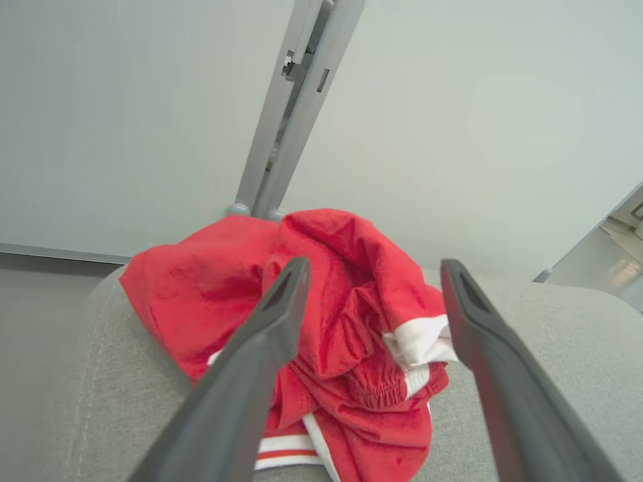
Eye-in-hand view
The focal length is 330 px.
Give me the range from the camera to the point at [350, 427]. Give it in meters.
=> 0.191 meters
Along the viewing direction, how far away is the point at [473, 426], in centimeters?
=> 26.7 centimeters
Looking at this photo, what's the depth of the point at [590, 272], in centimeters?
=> 210.2 centimeters
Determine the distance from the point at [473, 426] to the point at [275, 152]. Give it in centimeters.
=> 47.8 centimeters
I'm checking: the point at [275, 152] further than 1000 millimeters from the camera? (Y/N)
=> N
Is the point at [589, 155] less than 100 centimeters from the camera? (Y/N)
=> Y
